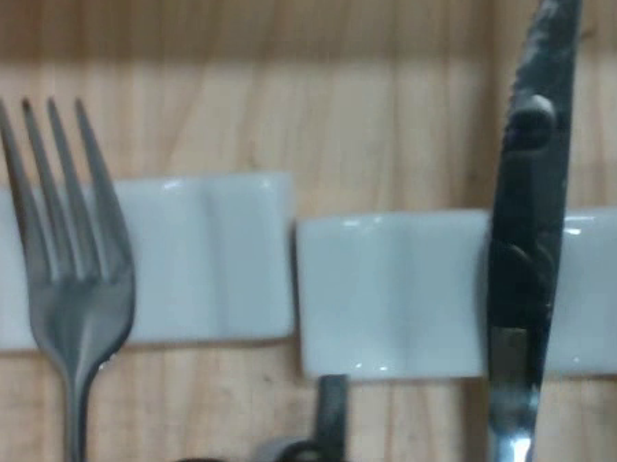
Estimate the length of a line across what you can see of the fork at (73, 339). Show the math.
Real size ≈ 2.4 cm
Endpoints: (37, 345), (129, 330)
Apparent size = √((129 − 37)² + (345 − 330)²) = 93 px
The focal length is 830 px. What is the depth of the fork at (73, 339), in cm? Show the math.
Depth = focal length × real size ÷ apparent size = 830 × 2.4 ÷ 93 = 21.4 cm
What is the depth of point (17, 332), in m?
0.22
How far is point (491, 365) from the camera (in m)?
0.21
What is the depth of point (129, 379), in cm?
23.8
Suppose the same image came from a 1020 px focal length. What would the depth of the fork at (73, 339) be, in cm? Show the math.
Depth = focal length × real size ÷ apparent size = 1020 × 2.4 ÷ 93 = 26.3 cm
